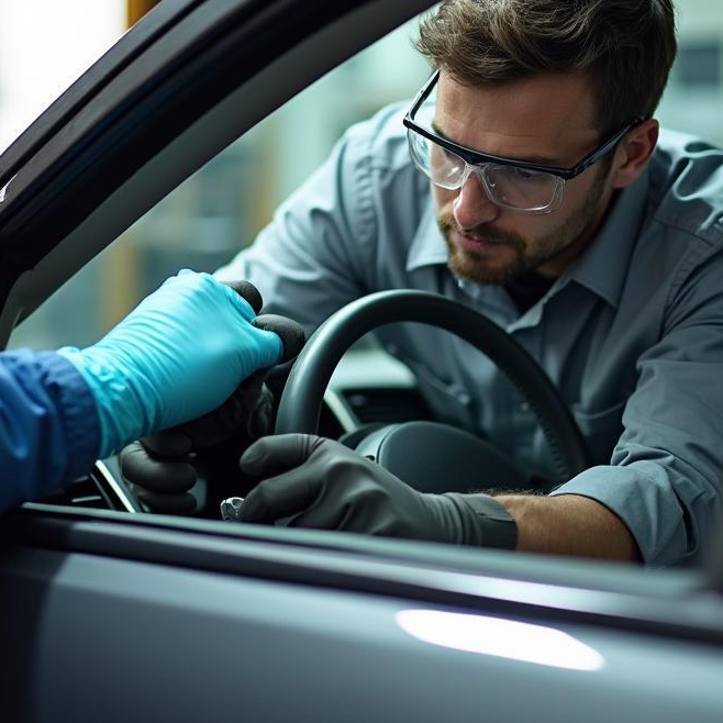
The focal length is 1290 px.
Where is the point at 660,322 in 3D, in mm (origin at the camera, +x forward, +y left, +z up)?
(1964, -456, 59)

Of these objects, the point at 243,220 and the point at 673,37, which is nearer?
the point at 673,37

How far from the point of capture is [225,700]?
0.89 m

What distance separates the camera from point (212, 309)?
4.59 ft

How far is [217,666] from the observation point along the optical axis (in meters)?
0.91

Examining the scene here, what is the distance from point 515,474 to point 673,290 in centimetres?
38

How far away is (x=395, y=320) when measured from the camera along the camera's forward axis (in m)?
1.71

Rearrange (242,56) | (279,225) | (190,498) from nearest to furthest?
(242,56) < (190,498) < (279,225)

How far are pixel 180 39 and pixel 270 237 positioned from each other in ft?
4.13

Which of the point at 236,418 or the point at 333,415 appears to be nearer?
the point at 236,418

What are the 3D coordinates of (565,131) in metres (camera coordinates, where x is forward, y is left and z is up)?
(1.91, -0.30, 0.34)

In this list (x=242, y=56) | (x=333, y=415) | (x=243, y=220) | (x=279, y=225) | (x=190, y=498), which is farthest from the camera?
(x=243, y=220)

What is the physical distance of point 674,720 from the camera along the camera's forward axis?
742 mm

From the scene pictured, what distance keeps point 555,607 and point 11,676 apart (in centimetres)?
46

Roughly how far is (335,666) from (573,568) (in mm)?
173

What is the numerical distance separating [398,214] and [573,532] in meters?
1.00

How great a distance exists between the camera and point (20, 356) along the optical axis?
1.14 m

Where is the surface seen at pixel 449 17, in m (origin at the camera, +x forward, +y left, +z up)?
(1.97, -0.13, 0.52)

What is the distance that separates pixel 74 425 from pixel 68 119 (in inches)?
11.9

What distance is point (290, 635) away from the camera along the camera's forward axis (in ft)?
2.91

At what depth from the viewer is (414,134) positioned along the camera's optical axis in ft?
6.33

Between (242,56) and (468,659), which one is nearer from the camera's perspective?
(468,659)

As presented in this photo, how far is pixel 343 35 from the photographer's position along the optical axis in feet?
3.72
